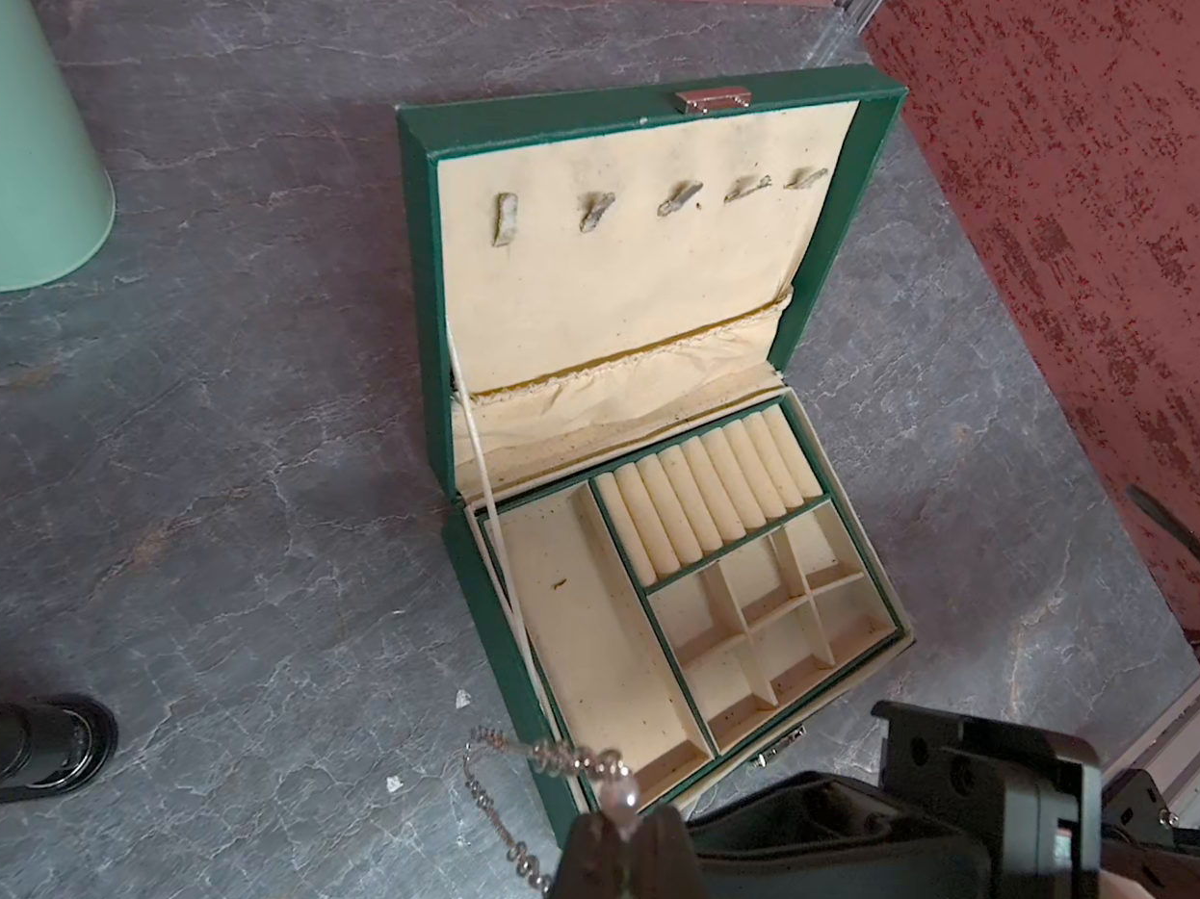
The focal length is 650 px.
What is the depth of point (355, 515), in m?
0.357
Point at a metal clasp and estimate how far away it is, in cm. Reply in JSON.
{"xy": [700, 102], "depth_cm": 24.1}
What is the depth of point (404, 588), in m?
0.354
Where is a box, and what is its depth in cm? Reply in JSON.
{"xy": [623, 222], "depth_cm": 28.8}
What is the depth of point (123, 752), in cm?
28.9
